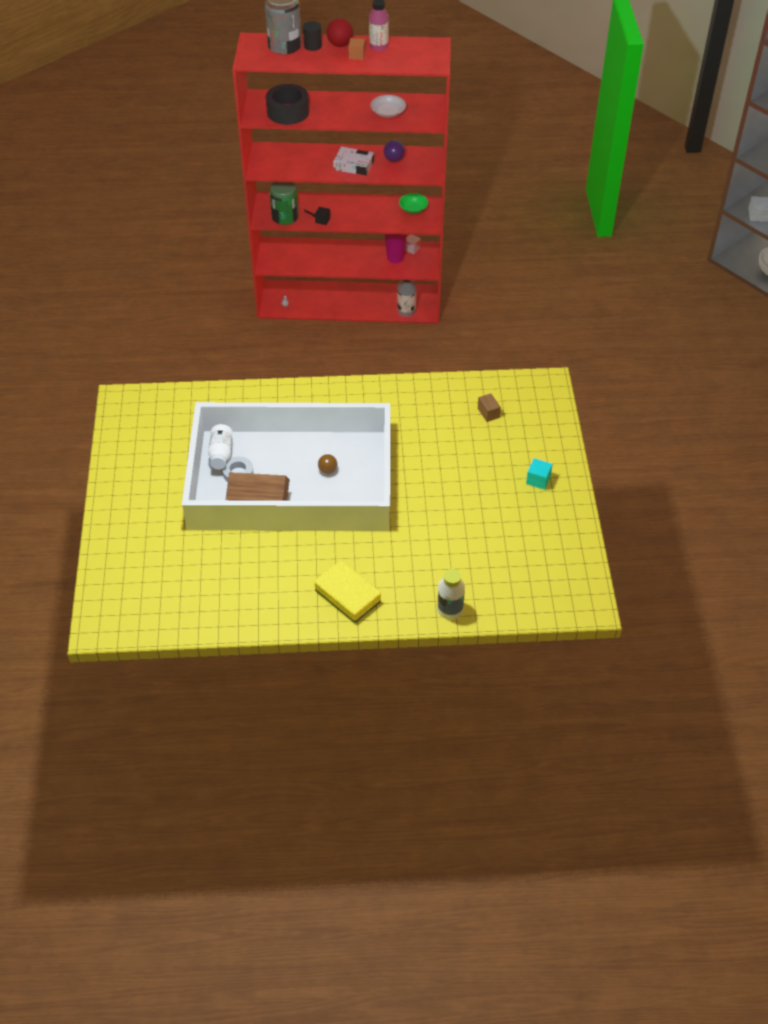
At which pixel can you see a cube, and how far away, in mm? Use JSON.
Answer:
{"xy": [539, 473], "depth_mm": 2511}

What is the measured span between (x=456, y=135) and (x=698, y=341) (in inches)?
47.14

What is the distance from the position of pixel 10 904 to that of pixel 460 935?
3.034 feet

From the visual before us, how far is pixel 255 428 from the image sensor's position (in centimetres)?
262.0

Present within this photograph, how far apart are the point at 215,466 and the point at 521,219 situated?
195.7cm

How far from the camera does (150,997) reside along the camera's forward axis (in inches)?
101.95

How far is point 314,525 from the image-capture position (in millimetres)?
2458

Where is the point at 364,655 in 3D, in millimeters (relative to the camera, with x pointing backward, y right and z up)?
(-3098, -46, -337)

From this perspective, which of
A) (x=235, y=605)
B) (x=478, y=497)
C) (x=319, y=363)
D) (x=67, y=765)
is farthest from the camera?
(x=319, y=363)

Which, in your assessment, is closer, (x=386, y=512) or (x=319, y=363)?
(x=386, y=512)

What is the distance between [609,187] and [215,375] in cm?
130.7

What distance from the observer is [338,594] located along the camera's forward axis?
234.2 centimetres

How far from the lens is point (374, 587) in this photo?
7.717ft

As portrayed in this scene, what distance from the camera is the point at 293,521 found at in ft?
8.035

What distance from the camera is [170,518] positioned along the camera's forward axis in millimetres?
2490

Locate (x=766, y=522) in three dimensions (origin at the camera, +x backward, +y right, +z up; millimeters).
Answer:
(-3355, 973, -27)

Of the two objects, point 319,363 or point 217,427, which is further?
point 319,363

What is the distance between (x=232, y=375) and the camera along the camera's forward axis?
3.690 metres

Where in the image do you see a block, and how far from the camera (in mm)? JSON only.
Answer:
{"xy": [489, 407], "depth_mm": 2630}
